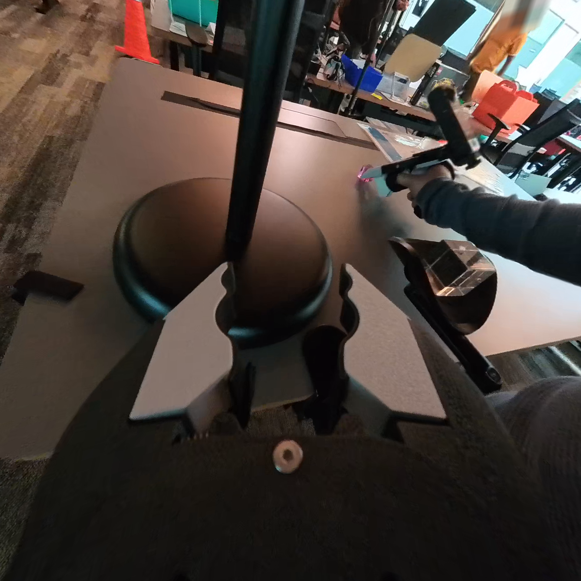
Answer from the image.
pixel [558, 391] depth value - 7 inches.
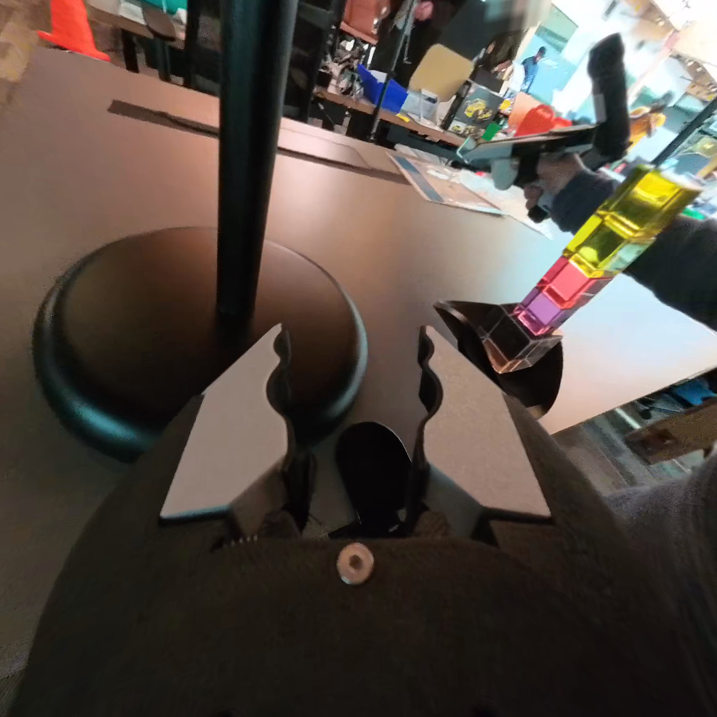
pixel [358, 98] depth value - 64 inches.
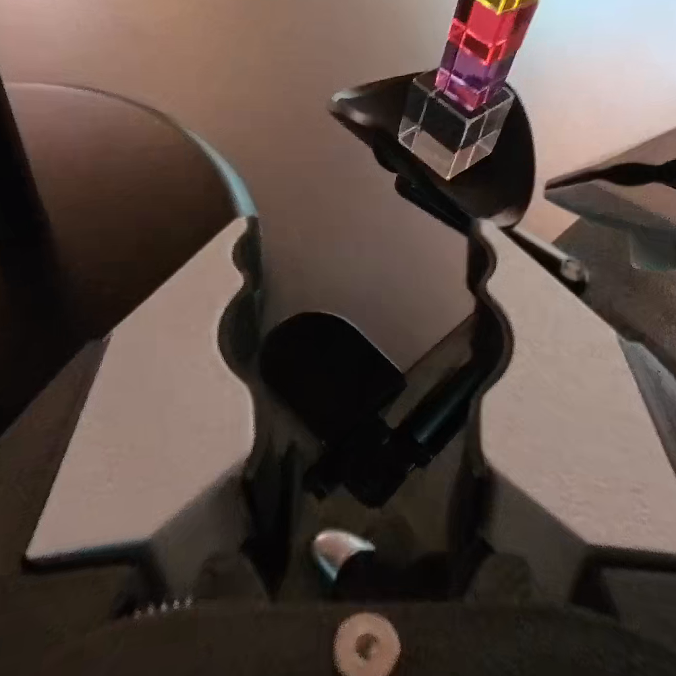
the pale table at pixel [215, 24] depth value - 17 inches.
